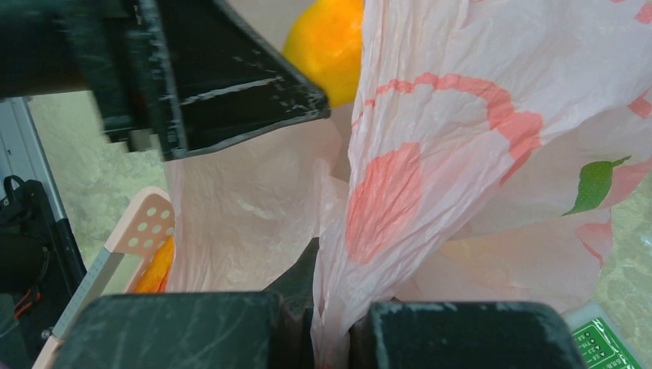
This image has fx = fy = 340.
the plastic bag at column 461, row 154 depth estimate: 8.5 cm
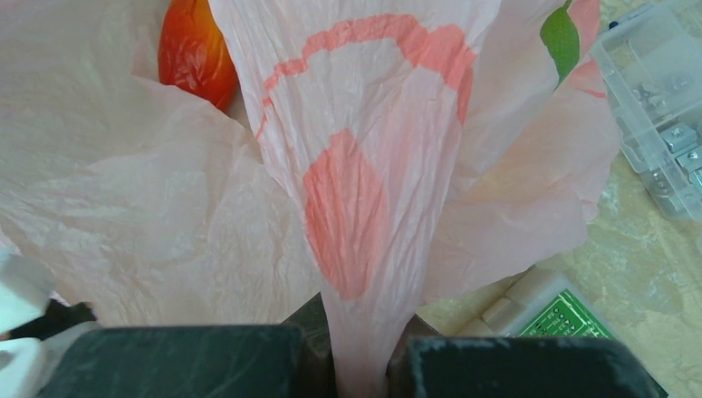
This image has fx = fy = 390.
the plastic bag at column 361, row 162 depth estimate: 7.9 cm
